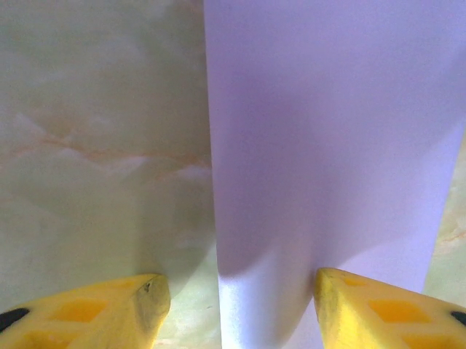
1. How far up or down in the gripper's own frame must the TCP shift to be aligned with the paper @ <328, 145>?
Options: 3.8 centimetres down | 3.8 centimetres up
3.8 centimetres up
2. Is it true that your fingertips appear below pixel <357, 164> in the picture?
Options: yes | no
yes
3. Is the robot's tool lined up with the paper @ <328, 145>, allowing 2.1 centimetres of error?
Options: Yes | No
No
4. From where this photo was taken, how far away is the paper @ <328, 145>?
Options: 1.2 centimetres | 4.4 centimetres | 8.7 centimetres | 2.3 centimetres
8.7 centimetres
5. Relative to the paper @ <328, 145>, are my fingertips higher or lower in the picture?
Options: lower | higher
lower
